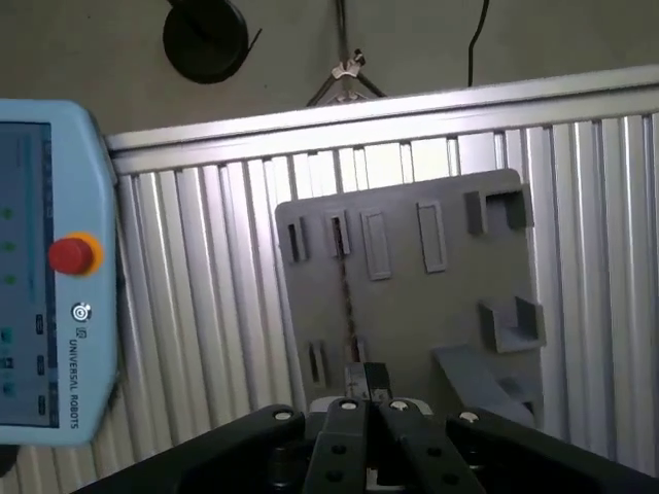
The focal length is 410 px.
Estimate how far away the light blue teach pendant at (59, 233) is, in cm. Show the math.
Actual size ≈ 29.0 cm
Edge pixels: (59, 101), (59, 445)
Apparent size = 445 - 101 = 344 px
Depth = focal length · actual size / apparent size = 410 · 29.0 / 344 = 34.6 cm
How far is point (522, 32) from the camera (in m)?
1.07
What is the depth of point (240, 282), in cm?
36.2
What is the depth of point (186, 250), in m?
0.36
